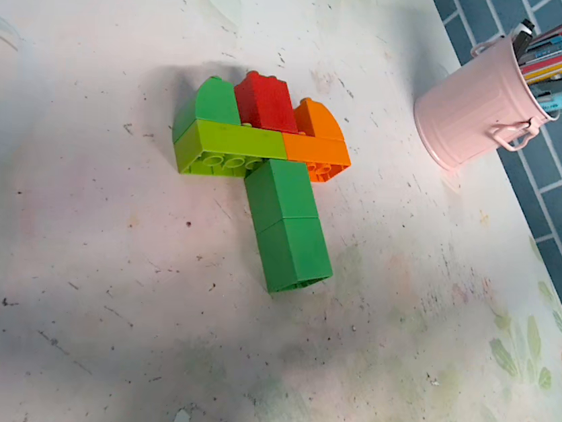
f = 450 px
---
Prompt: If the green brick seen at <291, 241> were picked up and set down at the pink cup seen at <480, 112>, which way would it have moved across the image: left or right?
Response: right

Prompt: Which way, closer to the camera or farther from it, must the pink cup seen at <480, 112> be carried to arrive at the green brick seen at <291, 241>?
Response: closer

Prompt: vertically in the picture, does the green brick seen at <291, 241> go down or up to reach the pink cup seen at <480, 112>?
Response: up

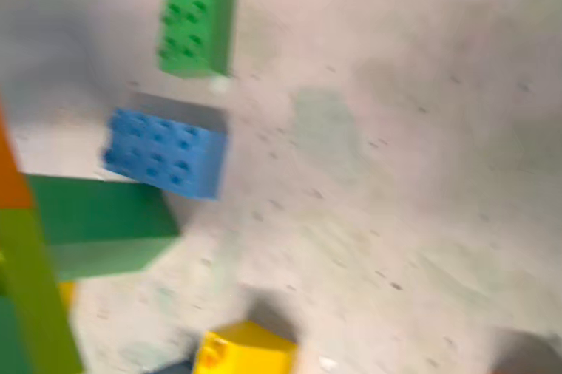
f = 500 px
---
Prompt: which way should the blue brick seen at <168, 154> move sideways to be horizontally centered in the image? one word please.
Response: right

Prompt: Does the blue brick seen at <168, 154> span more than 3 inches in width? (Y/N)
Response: N

